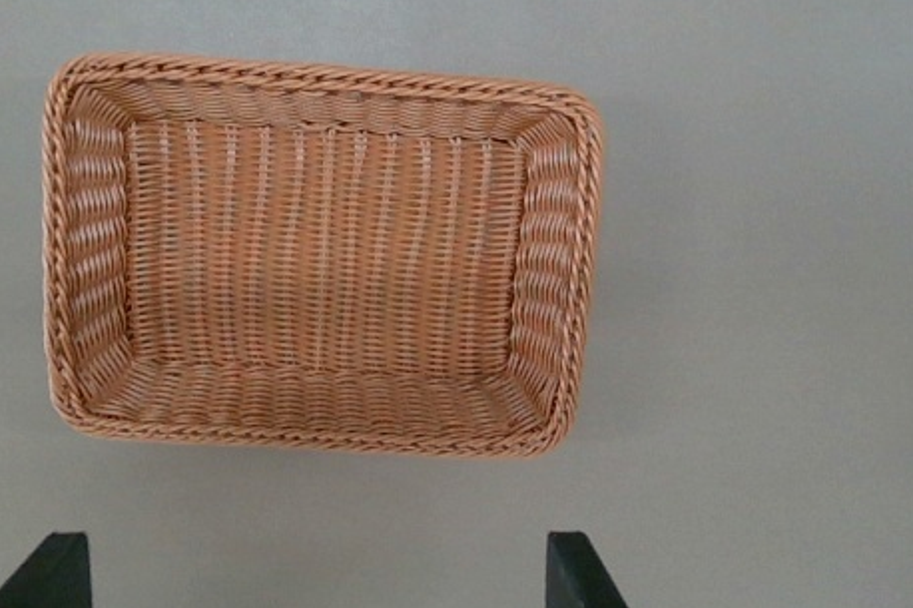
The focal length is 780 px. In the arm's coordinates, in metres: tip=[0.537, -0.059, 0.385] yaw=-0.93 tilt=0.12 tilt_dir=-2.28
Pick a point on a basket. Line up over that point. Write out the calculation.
Basket: at (315, 258)
Going straight down, the gripper lands at: (339, 236)
Error right in the picture ≈ -0.017 m
Error up in the picture ≈ -0.015 m
Picture right, in the arm's axes = (cos(yaw), sin(yaw)) = (cos(-0.93), sin(-0.93)) = (0.598, -0.802)
Picture up, in the arm's axes = (-sin(yaw), cos(yaw)) = (0.802, 0.598)
Move = error right * picture right + error up * picture up = -0.017 * (0.598, -0.802) + (-0.015) * (0.802, 0.598) = (-0.022, 0.005) m
New position = tip + move = (0.537, -0.059) + (-0.022, 0.005) = (0.515, -0.054) m
Distance to move = sqrt((-0.022)^2 + 0.005^2) = 0.023 m
Lined up to begin with (within 0.02 m)? 0.023 >= 0.02, so no
